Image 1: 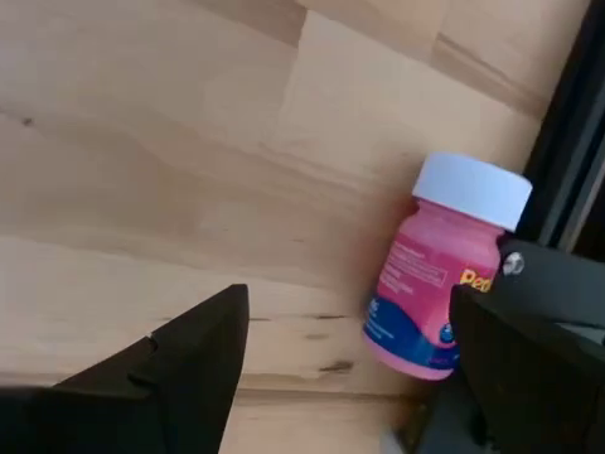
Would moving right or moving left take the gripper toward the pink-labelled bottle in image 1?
Right.
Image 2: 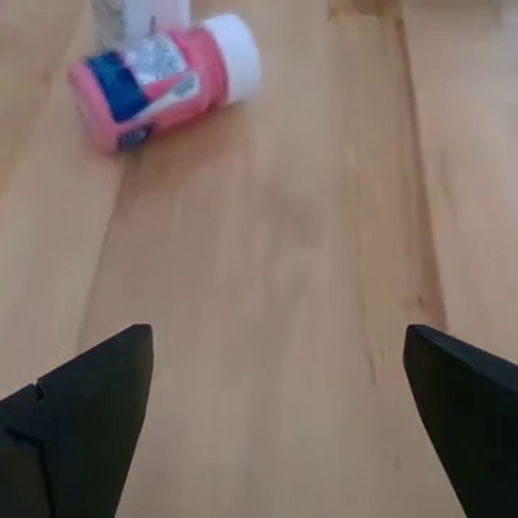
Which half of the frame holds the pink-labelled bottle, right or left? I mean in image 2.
Left.
